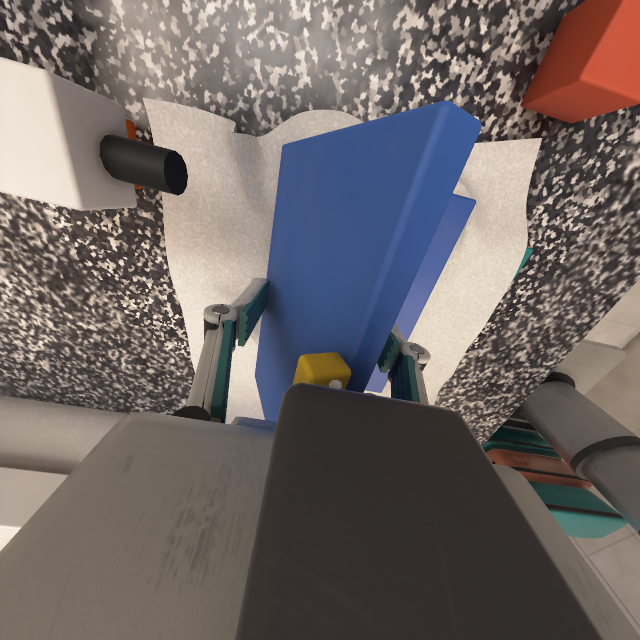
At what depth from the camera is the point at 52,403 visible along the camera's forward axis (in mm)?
350

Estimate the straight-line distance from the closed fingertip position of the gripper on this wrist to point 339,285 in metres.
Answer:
0.090

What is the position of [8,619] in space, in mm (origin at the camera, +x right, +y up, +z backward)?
(-34, -33, -25)

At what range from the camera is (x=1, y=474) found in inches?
10.00

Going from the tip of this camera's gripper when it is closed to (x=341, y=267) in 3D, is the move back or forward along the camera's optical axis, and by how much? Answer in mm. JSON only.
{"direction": "back", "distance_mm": 91}

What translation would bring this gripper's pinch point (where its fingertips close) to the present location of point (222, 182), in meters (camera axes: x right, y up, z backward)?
(-0.089, 0.121, -0.035)

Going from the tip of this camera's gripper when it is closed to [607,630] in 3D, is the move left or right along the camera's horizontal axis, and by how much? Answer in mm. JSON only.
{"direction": "right", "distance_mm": 45}

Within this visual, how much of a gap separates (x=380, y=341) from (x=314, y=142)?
9.2cm

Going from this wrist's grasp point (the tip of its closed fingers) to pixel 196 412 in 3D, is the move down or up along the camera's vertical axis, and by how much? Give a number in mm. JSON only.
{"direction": "down", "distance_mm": 27}

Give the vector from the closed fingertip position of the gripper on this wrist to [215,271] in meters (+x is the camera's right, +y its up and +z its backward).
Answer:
(-0.114, 0.048, -0.075)

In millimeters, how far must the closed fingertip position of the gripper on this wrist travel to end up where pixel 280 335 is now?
37

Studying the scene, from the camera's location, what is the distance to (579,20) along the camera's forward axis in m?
0.148

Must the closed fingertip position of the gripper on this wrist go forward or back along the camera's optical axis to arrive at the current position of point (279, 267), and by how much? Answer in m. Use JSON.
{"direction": "back", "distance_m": 0.021}

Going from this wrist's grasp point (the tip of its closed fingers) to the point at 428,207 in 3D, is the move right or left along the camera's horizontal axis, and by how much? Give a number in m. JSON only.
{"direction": "right", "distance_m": 0.028}

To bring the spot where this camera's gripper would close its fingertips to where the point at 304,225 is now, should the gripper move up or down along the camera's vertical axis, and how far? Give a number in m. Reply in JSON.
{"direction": "up", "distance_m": 0.042}

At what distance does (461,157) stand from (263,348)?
0.177m

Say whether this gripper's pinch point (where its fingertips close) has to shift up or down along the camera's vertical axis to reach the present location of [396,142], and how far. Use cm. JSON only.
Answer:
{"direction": "up", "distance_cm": 4.0}

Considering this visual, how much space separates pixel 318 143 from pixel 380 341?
0.088m

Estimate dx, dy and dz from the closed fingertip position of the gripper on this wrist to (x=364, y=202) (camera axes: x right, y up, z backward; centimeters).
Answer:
(1.4, 3.1, 10.3)

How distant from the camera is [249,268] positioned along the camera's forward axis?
245 mm
